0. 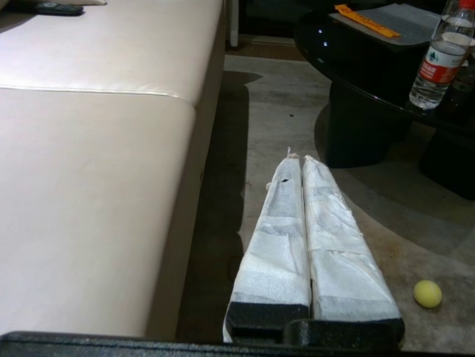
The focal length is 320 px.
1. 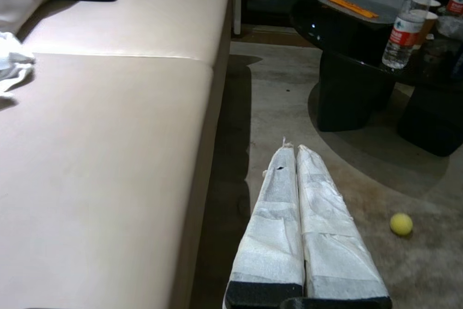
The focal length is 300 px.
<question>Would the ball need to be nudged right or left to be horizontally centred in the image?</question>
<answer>left</answer>
